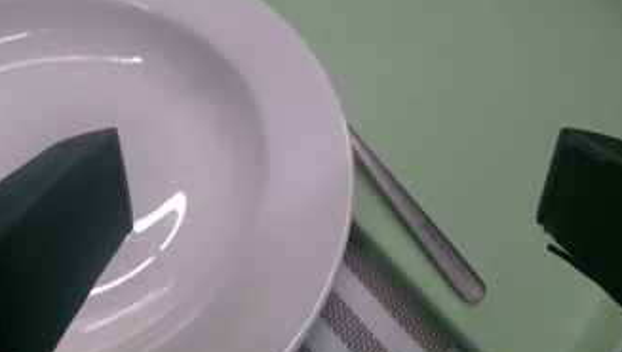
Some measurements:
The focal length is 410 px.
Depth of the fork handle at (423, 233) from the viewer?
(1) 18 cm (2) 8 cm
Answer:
(1)
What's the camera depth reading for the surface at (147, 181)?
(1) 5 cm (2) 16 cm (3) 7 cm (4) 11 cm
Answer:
(2)
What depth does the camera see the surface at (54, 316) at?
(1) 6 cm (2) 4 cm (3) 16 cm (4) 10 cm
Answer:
(1)
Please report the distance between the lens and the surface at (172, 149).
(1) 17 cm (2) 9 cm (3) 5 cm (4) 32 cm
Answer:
(1)
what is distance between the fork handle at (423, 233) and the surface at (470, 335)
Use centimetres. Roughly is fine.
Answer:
4 cm.
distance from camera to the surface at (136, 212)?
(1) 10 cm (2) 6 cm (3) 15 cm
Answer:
(3)
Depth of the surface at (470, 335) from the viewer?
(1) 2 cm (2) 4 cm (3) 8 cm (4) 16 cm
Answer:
(4)
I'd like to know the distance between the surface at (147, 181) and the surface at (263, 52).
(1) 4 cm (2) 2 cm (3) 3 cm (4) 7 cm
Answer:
(4)
